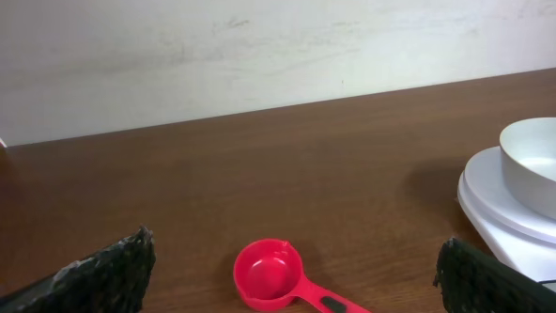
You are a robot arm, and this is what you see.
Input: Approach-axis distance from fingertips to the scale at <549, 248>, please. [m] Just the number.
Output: 0.116
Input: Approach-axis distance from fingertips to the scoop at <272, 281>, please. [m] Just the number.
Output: 0.118
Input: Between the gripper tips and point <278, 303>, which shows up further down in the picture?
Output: point <278, 303>
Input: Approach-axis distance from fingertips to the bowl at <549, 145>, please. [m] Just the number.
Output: 0.209
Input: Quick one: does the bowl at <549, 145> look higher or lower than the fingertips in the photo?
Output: higher
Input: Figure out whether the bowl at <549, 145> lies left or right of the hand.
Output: right
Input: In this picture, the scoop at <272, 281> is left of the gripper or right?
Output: left
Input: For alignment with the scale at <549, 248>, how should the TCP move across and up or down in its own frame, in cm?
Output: right: 20.6, down: 11.5
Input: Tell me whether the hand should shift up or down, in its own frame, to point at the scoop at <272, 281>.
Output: down
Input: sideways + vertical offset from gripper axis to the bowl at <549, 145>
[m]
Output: right: 0.257, down: 0.066
